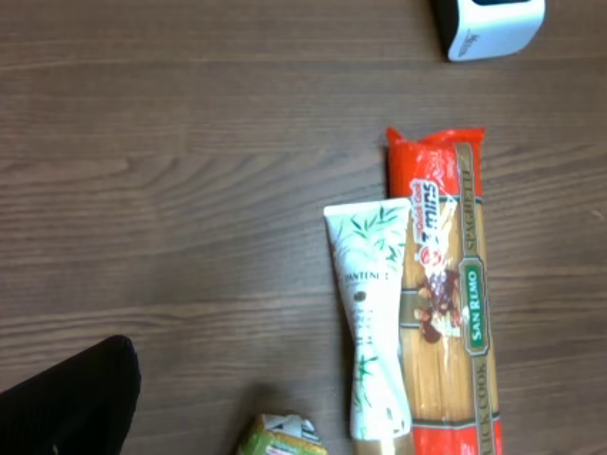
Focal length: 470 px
what is distance of the orange spaghetti pack @ (434, 163) to the camera
Measure in mm. Format: JSON
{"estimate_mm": 401}
what is distance of the green packet @ (282, 434) to the camera
Measure in mm. Format: JSON
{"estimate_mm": 334}
what is distance of the white tube @ (367, 226) to the camera
Measure in mm. Format: JSON
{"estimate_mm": 387}
Camera view: the orange spaghetti pack @ (434, 163) left or right of the gripper? Format: JSON
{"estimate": "right"}
